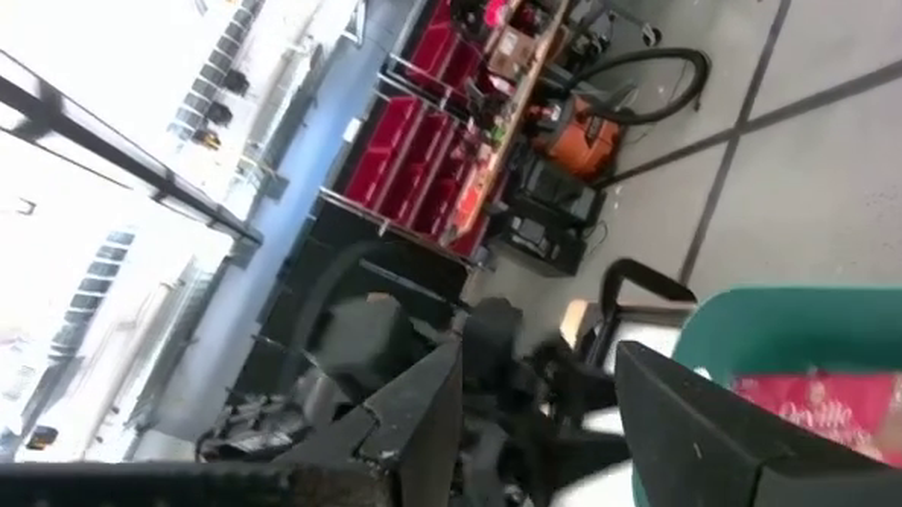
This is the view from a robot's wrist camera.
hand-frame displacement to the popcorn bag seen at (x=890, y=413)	right by 20.6 cm; down by 10.5 cm; forward by 12.5 cm
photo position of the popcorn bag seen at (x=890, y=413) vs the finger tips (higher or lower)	lower
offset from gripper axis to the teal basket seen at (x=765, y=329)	right by 20.2 cm; down by 11.4 cm
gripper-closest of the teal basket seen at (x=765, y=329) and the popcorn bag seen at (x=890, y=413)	popcorn bag
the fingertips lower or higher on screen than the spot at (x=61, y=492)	higher
